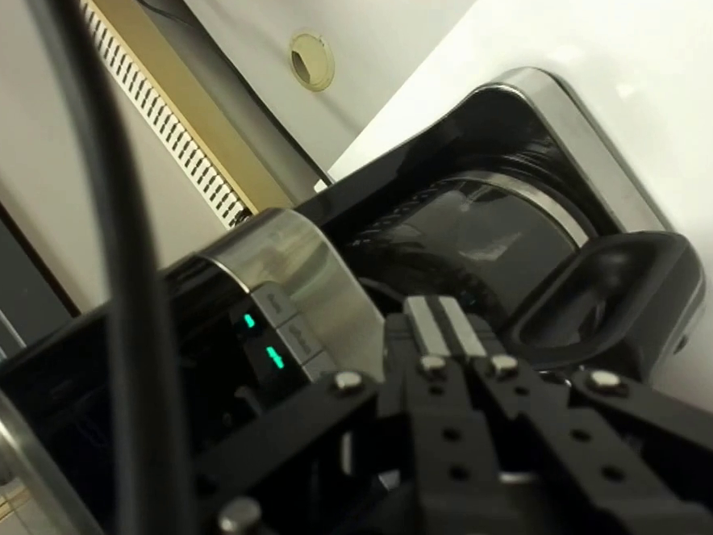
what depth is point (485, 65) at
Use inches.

16.5 inches

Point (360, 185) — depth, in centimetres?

36.8 centimetres

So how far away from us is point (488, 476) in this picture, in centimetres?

8.9 centimetres

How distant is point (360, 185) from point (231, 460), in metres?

0.286 metres

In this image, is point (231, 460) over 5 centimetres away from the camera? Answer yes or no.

yes

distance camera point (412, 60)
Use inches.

23.9 inches

